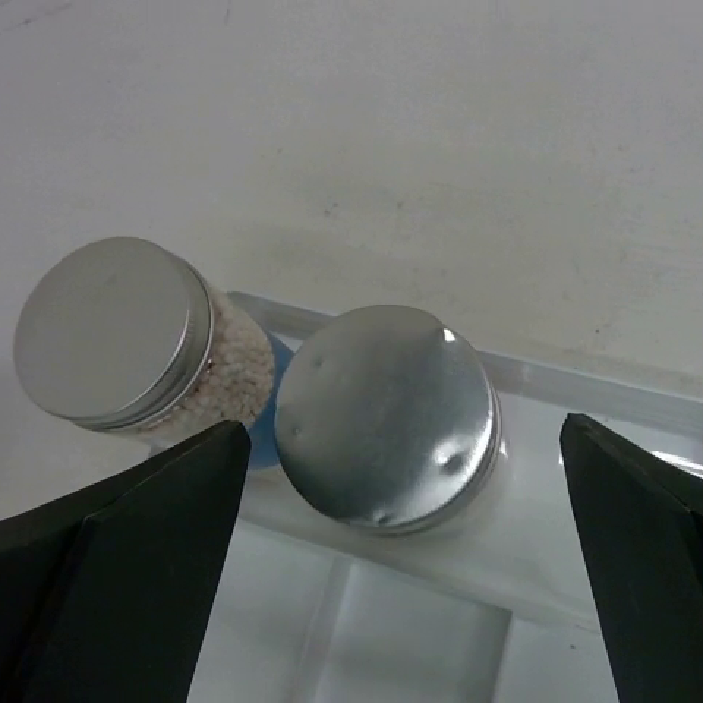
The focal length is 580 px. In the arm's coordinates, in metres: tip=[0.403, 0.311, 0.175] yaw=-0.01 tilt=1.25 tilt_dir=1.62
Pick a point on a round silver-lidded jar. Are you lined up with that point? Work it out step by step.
Round silver-lidded jar: pixel (388, 423)
Where the gripper would land if lowered vertically: (403, 431)
Error right in the picture ≈ -0.002 m
Error up in the picture ≈ 0.000 m
Picture right, in the arm's axes = (cos(yaw), sin(yaw)) = (cos(-0.01), sin(-0.01)) = (1.000, -0.010)
Picture up, in the arm's axes = (-sin(yaw), cos(yaw)) = (0.010, 1.000)
Move = error right · picture right + error up · picture up = -0.002 · (1.000, -0.010) + 0.000 · (0.010, 1.000) = (-0.002, 0.000) m
New position = tip + move = (0.403, 0.311) + (-0.002, 0.000) = (0.401, 0.311) m
Length of the move = √((-0.002)² + 0.000²) = 0.002 m
Lined up (within 0.02 m)? 0.002 < 0.02, so yes
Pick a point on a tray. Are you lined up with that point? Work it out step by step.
Tray: pixel (516, 563)
Where the gripper would land if lowered vertically: (403, 431)
Error right in the picture ≈ 0.022 m
Error up in the picture ≈ -0.029 m
Picture right, in the arm's axes = (cos(yaw), sin(yaw)) = (cos(-0.01), sin(-0.01)) = (1.000, -0.010)
Picture up, in the arm's axes = (-sin(yaw), cos(yaw)) = (0.010, 1.000)
Move = error right · picture right + error up · picture up = 0.022 · (1.000, -0.010) + (-0.029) · (0.010, 1.000) = (0.022, -0.029) m
New position = tip + move = (0.403, 0.311) + (0.022, -0.029) = (0.425, 0.282) m
Length of the move = √(0.022² + (-0.029)²) = 0.036 m
Lined up (within 0.02 m)? 0.036 ≥ 0.02, so no
